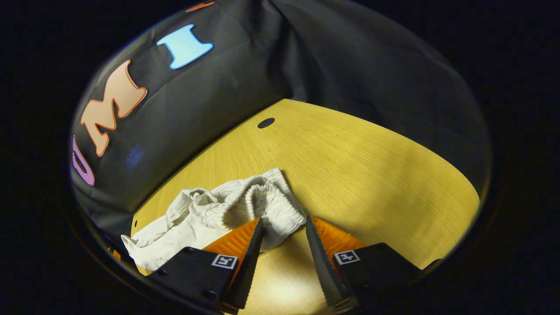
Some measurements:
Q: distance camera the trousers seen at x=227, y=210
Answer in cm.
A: 14.3 cm
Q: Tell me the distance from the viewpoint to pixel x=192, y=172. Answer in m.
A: 0.372 m
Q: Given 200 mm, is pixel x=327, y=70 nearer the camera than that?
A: No
